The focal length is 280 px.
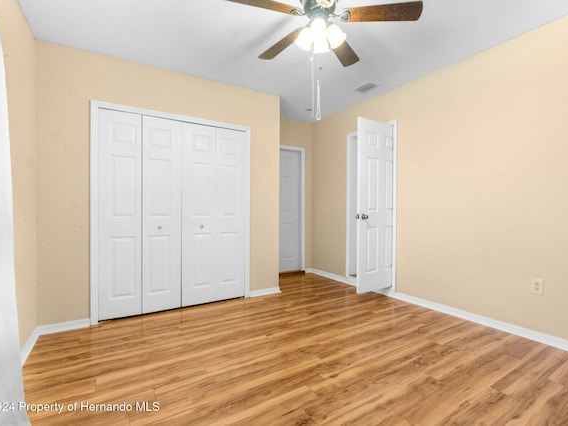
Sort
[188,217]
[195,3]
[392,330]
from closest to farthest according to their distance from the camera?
[195,3] < [392,330] < [188,217]

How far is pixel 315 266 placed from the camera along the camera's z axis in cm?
491

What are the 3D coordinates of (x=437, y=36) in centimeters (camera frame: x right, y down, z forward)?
(134, -153, 240)

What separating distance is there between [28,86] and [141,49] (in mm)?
950

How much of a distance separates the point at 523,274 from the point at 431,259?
837 millimetres

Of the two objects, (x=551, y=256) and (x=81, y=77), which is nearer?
(x=551, y=256)

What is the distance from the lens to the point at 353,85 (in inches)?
135

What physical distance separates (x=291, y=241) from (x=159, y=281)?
7.82ft

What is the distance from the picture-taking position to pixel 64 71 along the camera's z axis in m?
2.71

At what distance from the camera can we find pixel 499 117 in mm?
2510

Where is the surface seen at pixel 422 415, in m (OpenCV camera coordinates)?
(0.74, 1.08, 1.47)

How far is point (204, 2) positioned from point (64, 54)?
1.55 metres

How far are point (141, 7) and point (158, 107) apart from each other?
1031 mm

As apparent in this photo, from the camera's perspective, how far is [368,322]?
2705 mm

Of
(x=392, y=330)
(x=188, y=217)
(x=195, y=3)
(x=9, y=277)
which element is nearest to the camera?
(x=9, y=277)

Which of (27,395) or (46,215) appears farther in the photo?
(46,215)

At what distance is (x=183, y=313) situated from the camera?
306 cm

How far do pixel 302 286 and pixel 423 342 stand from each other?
1985 mm

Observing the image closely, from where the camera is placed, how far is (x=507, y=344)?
221cm

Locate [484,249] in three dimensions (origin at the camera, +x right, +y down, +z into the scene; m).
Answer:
(1.92, 0.35, 2.62)

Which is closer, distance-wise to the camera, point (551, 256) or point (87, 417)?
point (87, 417)

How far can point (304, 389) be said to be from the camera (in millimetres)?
1705

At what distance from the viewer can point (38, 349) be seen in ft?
7.59
